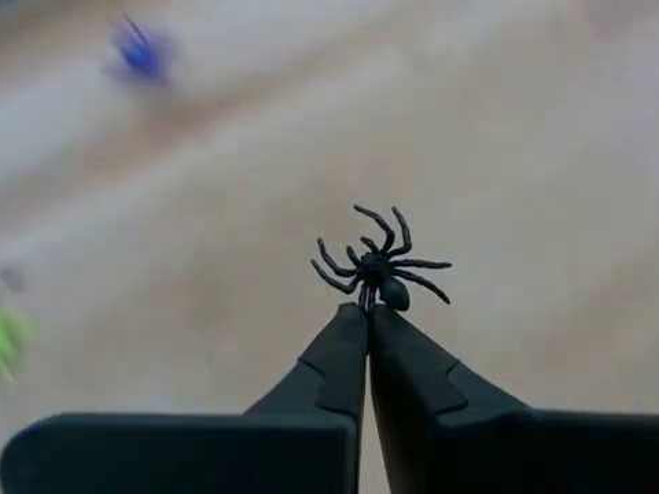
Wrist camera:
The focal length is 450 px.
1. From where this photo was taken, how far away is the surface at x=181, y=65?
Approximately 19.4 centimetres.
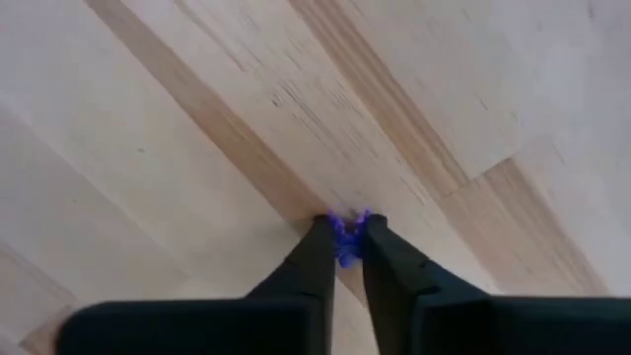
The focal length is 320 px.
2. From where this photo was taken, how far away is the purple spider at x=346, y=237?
Approximately 9.7 centimetres.
